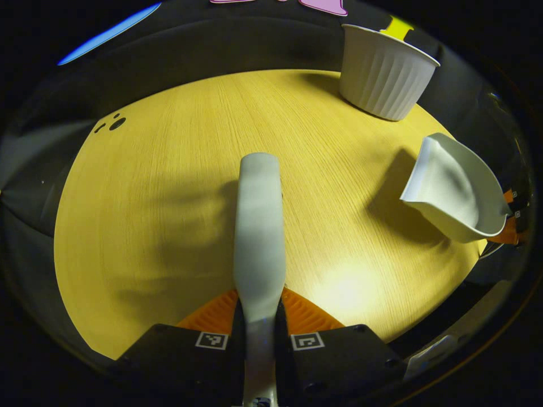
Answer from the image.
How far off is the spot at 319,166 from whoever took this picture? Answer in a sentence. The image puts the spot at 319,166 at a depth of 22.1 cm.
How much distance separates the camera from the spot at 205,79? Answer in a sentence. The spot at 205,79 appears at a camera distance of 35.9 cm.
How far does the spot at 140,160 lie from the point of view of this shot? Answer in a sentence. Seen from the camera, the spot at 140,160 lies at a depth of 21.9 cm.
